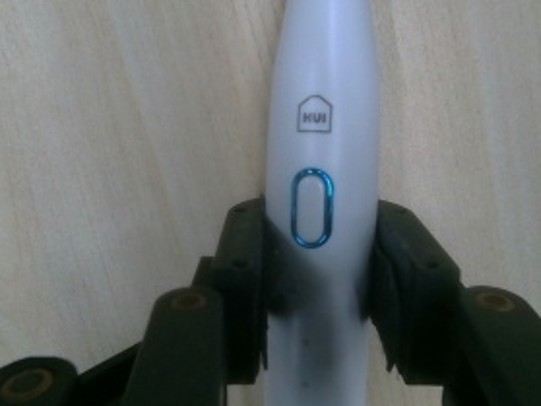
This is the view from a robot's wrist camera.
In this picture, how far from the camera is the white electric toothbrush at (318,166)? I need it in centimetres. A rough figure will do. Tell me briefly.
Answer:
It's roughly 8 cm from the lens.
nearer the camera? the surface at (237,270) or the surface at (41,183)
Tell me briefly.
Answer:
Going with the surface at (237,270).
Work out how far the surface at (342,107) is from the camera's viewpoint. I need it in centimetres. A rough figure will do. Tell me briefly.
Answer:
8 cm or so.
